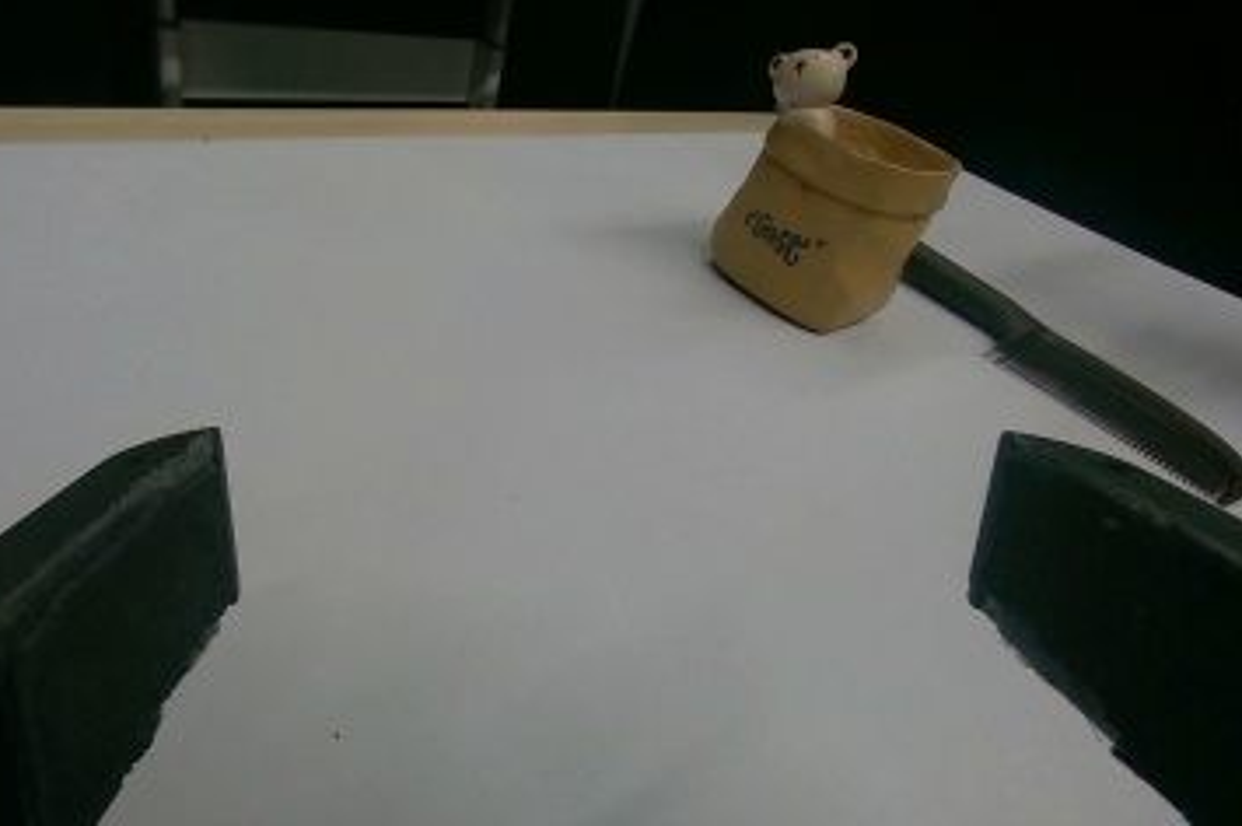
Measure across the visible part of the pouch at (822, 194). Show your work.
True size ≈ 10.1 cm
Edges: (760, 304), (868, 115)
Size in pixels = √((868 − 760)² + (304 − 115)²) = 218 px
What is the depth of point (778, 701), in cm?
18.1
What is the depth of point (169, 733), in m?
0.144
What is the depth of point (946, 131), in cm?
140.5
